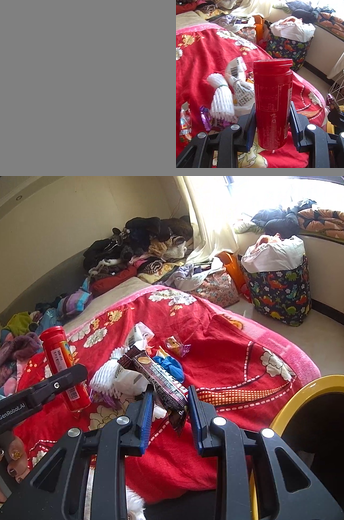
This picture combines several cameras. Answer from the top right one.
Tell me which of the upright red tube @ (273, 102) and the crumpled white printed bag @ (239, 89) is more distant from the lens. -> Farther: the crumpled white printed bag
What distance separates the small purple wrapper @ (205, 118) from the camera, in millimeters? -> 179 millimeters.
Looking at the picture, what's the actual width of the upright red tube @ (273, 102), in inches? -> About 1.1 inches.
